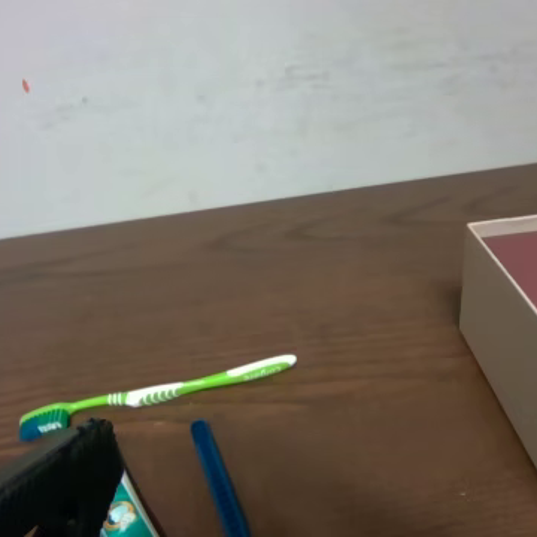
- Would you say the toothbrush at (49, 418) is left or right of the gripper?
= left
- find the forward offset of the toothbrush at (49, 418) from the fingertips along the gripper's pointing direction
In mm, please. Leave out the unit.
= 168
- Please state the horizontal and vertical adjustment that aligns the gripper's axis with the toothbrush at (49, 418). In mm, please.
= left by 188, then down by 154
